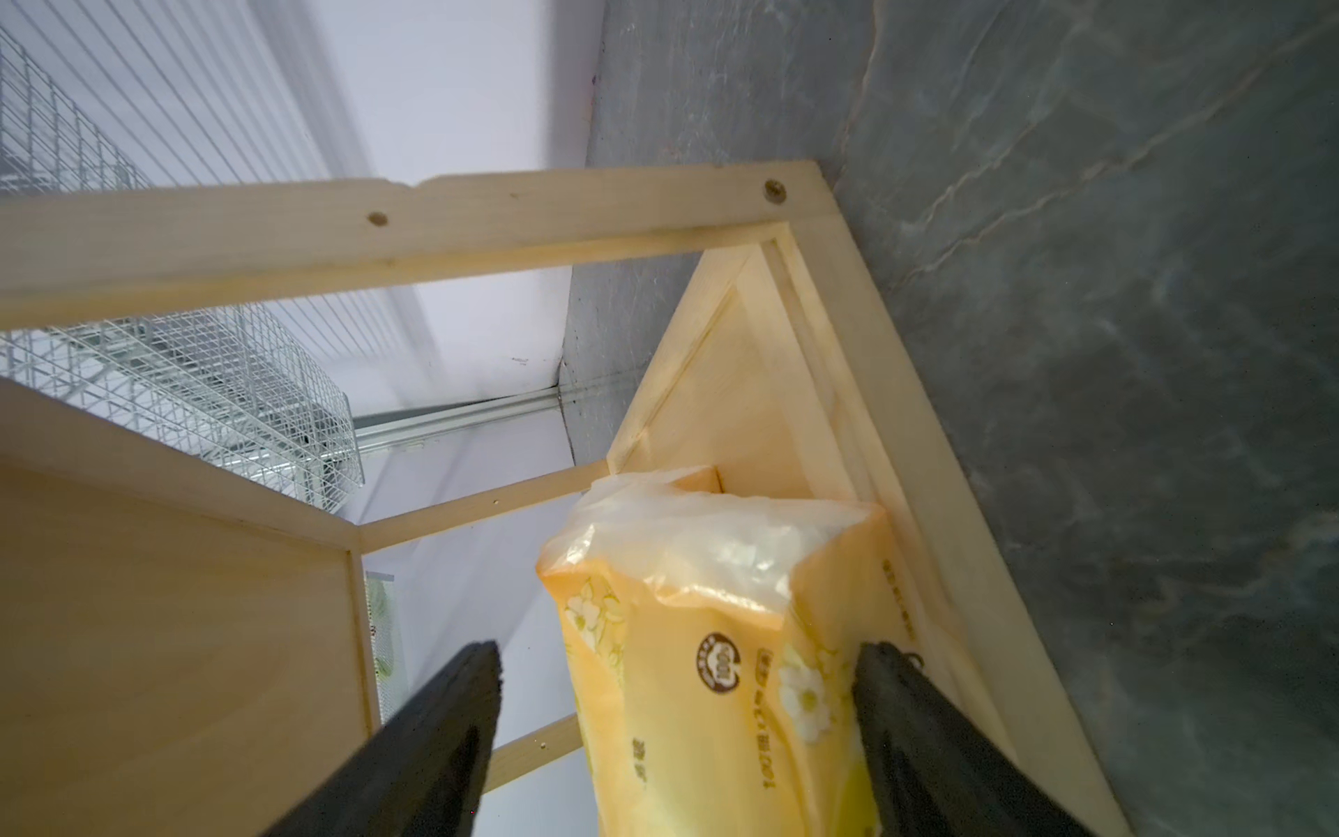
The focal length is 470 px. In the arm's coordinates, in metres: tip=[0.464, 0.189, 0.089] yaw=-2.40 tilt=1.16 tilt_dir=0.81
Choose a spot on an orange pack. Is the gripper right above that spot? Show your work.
Orange pack: pixel (724, 688)
Where the gripper would land: (724, 654)
Offset right in the picture ~ 0.002 m
Offset up in the picture ~ -0.008 m
Picture right, in the arm's axes = (cos(yaw), sin(yaw)) = (cos(-2.40), sin(-2.40)) = (-0.737, -0.675)
Picture up, in the arm's axes = (-sin(yaw), cos(yaw)) = (0.675, -0.737)
Move = offset right * picture right + offset up * picture up = 0.002 * (-0.737, -0.675) + (-0.008) * (0.675, -0.737) = (-0.007, 0.005) m
New position = tip + move = (0.464, 0.189) + (-0.007, 0.005) = (0.457, 0.194) m
Length of the move = sqrt((-0.007)**2 + 0.005**2) = 0.009 m
Lined up (within 0.02 m)? 0.009 < 0.02, so yes
